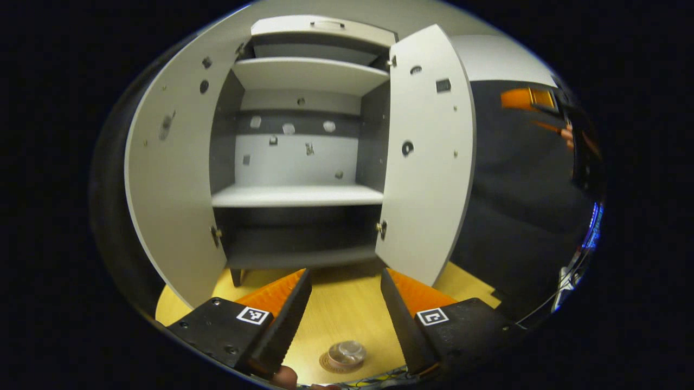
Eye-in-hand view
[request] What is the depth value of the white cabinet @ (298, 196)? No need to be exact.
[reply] 45 cm
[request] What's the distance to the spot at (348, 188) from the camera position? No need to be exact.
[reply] 58 cm
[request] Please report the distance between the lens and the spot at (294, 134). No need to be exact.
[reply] 59 cm
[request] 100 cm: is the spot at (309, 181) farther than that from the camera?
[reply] nope
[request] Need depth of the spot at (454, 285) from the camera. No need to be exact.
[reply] 44 cm
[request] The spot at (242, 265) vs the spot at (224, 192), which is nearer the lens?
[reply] the spot at (242, 265)
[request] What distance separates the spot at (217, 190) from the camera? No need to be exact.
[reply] 41 cm
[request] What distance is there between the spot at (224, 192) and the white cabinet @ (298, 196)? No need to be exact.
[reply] 24 cm
